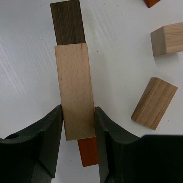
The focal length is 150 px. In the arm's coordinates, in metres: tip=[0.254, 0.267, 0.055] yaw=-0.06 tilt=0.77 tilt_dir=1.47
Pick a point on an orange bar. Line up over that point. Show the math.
Orange bar: at (87, 152)
Spot straight below the gripper: (78, 109)
Offset right in the picture ≈ 0.010 m
Offset up in the picture ≈ -0.052 m
Picture right, in the arm's axes = (cos(yaw), sin(yaw)) = (cos(-0.06), sin(-0.06)) = (0.998, -0.060)
Picture up, in the arm's axes = (-sin(yaw), cos(yaw)) = (0.060, 0.998)
Move = offset right × picture right + offset up × picture up = 0.010 × (0.998, -0.060) + (-0.052) × (0.060, 0.998) = (0.007, -0.052) m
Target = tip + move = (0.254, 0.267) + (0.007, -0.052) = (0.261, 0.215) m
Length of the move = √(0.007² + (-0.052)²) = 0.052 m
Lined up before the move (within 0.02 m)? 0.052 ≥ 0.02, so no
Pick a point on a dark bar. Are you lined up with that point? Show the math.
Dark bar: at (69, 23)
Spot straight below the gripper: (78, 109)
Offset right in the picture ≈ -0.009 m
Offset up in the picture ≈ 0.086 m
Picture right, in the arm's axes = (cos(yaw), sin(yaw)) = (cos(-0.06), sin(-0.06)) = (0.998, -0.060)
Picture up, in the arm's axes = (-sin(yaw), cos(yaw)) = (0.060, 0.998)
Move = offset right × picture right + offset up × picture up = -0.009 × (0.998, -0.060) + 0.086 × (0.060, 0.998) = (-0.004, 0.086) m
Target = tip + move = (0.254, 0.267) + (-0.004, 0.086) = (0.250, 0.353) m
Length of the move = √((-0.004)² + 0.086²) = 0.086 m
Lined up (within 0.02 m)? 0.086 ≥ 0.02, so no
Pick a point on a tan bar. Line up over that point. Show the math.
Tan bar: at (74, 91)
Spot straight below the gripper: (78, 109)
Offset right in the picture ≈ -0.003 m
Offset up in the picture ≈ 0.019 m
Picture right, in the arm's axes = (cos(yaw), sin(yaw)) = (cos(-0.06), sin(-0.06)) = (0.998, -0.060)
Picture up, in the arm's axes = (-sin(yaw), cos(yaw)) = (0.060, 0.998)
Move = offset right × picture right + offset up × picture up = -0.003 × (0.998, -0.060) + 0.019 × (0.060, 0.998) = (-0.002, 0.019) m
Target = tip + move = (0.254, 0.267) + (-0.002, 0.019) = (0.252, 0.286) m
Length of the move = √((-0.002)² + 0.019²) = 0.019 m
Lined up before the move (within 0.02 m)? 0.019 < 0.02, so yes
